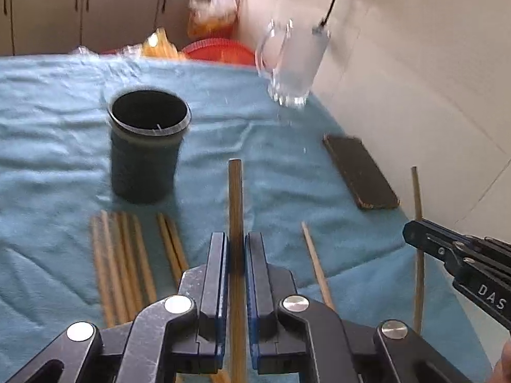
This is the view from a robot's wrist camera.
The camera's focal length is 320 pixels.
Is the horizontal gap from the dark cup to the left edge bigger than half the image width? no
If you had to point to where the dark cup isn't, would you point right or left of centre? right
